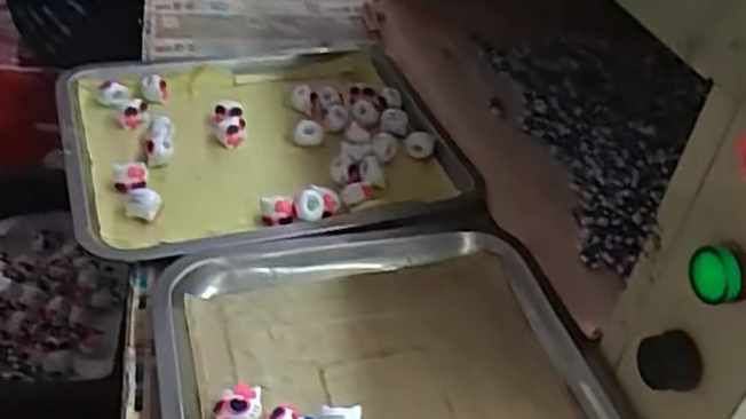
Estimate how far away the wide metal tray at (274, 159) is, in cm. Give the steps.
Opposite edges: (73, 227), (478, 172)
Actual size ≈ 35.0 cm
Size in pixels = √((478 - 73)² + (227 - 172)²) = 409 px
Focal length ≈ 760 px
Distance from the camera = focal length × actual size / size in pixels = 760 × 35.0 / 409 = 65.0 cm
